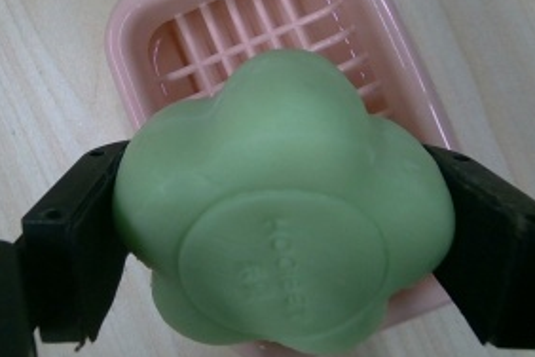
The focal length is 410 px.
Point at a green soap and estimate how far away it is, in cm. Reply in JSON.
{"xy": [285, 217], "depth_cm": 6.3}
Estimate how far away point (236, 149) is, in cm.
6.3
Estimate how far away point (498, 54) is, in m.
0.146
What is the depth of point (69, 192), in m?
0.073
